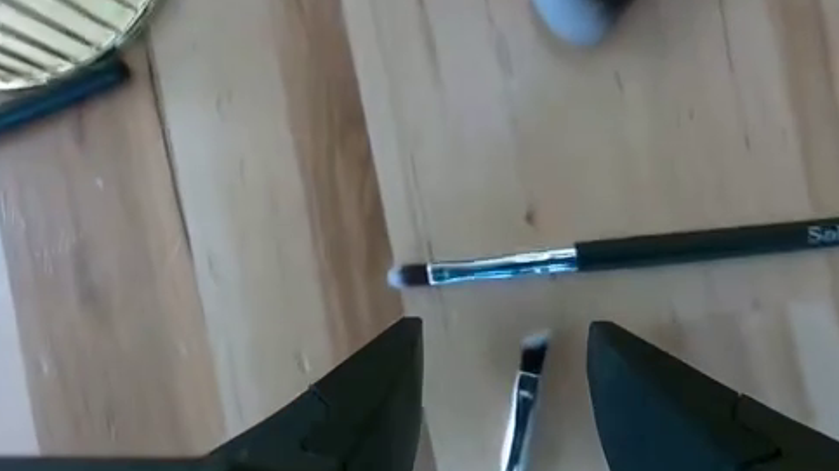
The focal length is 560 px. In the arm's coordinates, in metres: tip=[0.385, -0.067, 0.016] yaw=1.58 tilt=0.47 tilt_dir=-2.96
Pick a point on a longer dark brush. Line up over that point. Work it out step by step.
Longer dark brush: pixel (704, 247)
Spot straight below the gripper: (516, 348)
Gap right in the picture ≈ 0.037 m
Gap up in the picture ≈ 0.020 m
Picture right, in the arm's axes = (cos(yaw), sin(yaw)) = (cos(1.58), sin(1.58)) = (-0.009, 1.000)
Picture up, in the arm's axes = (-sin(yaw), cos(yaw)) = (-1.000, -0.009)
Move = gap right * picture right + gap up * picture up = 0.037 * (-0.009, 1.000) + 0.020 * (-1.000, -0.009) = (-0.020, 0.037) m
Target = tip + move = (0.385, -0.067) + (-0.020, 0.037) = (0.365, -0.030) m
Distance to move = sqrt((-0.020)^2 + 0.037^2) = 0.042 m
Lined up before moving (within 0.02 m)? 0.042 >= 0.02, so no
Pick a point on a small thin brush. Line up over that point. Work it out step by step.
Small thin brush: pixel (511, 438)
Spot straight below the gripper: (516, 348)
Gap right in the picture ≈ -0.001 m
Gap up in the picture ≈ -0.018 m
Picture right, in the arm's axes = (cos(yaw), sin(yaw)) = (cos(1.58), sin(1.58)) = (-0.009, 1.000)
Picture up, in the arm's axes = (-sin(yaw), cos(yaw)) = (-1.000, -0.009)
Move = gap right * picture right + gap up * picture up = -0.001 * (-0.009, 1.000) + (-0.018) * (-1.000, -0.009) = (0.018, -0.001) m
Target = tip + move = (0.385, -0.067) + (0.018, -0.001) = (0.403, -0.068) m
Distance to move = sqrt(0.018^2 + (-0.001)^2) = 0.018 m
Lined up before moving (within 0.02 m)? 0.018 < 0.02, so yes
